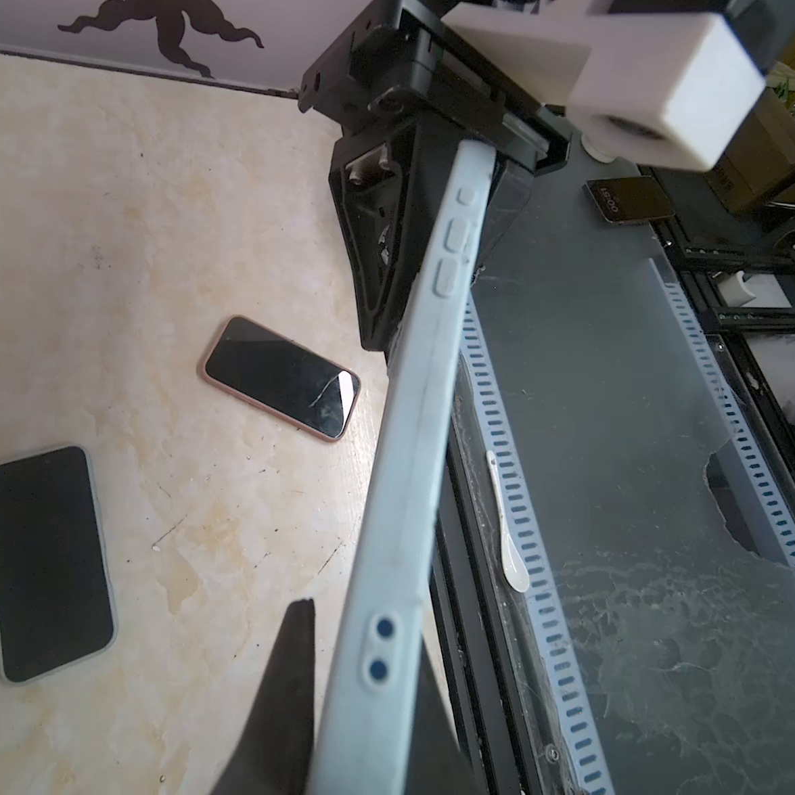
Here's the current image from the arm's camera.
Q: Not the length, the width: how wide is the pink-edged phone located at (281, 379)?
[A] 7 centimetres
[B] 2 centimetres
[C] 1 centimetre
[D] 4 centimetres
A: A
Q: What distance separates the phone case located at (411, 474) from the camera?
[A] 7 centimetres
[B] 13 centimetres
A: A
Q: Tell me: the grey-edged phone located at (49, 563) or the pink-edged phone located at (281, 379), which is nearer the camera?
[A] the grey-edged phone
[B] the pink-edged phone
A: A
